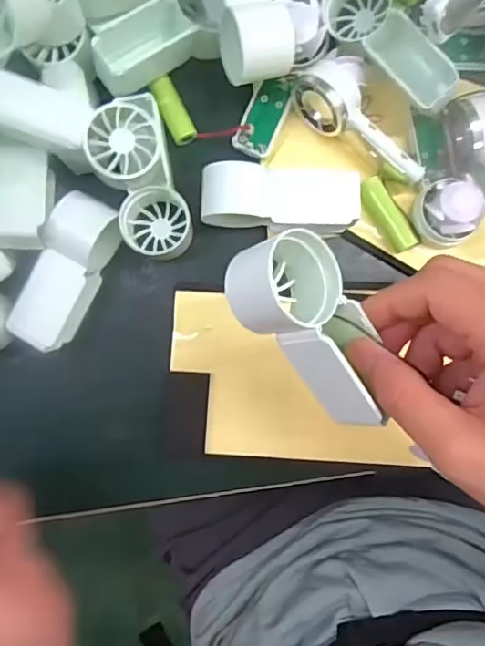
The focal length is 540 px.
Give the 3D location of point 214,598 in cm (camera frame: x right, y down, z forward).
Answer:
(-2.4, 23.7, 47.1)

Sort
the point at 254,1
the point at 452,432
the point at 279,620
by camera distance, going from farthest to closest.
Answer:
the point at 279,620, the point at 254,1, the point at 452,432

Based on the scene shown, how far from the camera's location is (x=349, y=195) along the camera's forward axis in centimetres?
32.2

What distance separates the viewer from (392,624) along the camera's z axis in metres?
0.383

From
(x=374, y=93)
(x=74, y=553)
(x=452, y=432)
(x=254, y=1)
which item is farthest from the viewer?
(x=74, y=553)

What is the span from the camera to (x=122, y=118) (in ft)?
0.950

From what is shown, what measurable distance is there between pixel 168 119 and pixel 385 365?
8.36 inches

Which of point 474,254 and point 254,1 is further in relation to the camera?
point 474,254

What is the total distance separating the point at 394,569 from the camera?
16.40 inches

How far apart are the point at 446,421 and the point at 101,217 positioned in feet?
0.719

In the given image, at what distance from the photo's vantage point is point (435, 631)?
36.1 cm

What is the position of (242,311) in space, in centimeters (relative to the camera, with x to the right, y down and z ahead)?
(0.0, -0.5, 23.5)

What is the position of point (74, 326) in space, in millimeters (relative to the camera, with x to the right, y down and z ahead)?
(-107, 2, 351)

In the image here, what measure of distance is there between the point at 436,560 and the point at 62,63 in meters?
0.434

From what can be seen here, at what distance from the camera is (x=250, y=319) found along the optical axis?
23.6 cm

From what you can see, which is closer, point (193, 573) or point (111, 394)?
point (111, 394)

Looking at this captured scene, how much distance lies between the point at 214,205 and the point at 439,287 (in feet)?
0.512

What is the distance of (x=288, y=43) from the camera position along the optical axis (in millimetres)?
296

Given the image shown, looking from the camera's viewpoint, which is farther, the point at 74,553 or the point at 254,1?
the point at 74,553

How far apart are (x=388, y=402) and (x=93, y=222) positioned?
0.196 metres

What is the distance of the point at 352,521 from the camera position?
1.477 ft

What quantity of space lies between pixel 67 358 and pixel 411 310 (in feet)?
0.741

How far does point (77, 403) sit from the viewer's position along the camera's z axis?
35.7cm
